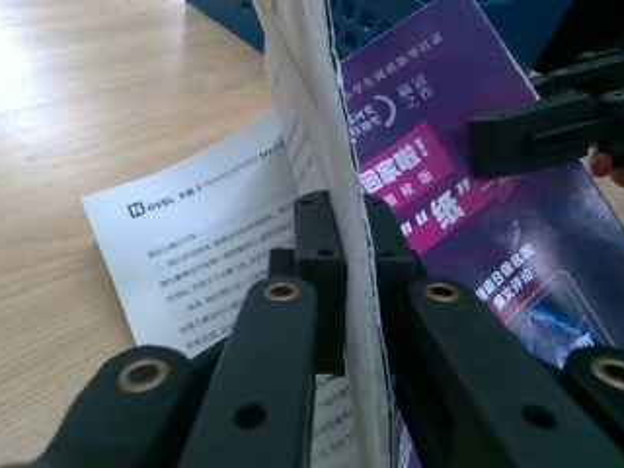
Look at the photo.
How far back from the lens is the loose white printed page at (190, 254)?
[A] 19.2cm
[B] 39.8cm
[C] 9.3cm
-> A
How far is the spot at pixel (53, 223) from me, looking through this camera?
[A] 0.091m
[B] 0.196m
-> B
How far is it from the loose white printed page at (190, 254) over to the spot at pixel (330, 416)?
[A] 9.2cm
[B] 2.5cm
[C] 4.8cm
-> A
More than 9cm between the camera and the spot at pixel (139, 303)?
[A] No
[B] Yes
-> B
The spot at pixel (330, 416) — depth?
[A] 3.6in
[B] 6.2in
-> B
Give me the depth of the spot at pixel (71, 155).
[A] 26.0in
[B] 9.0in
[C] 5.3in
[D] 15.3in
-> B
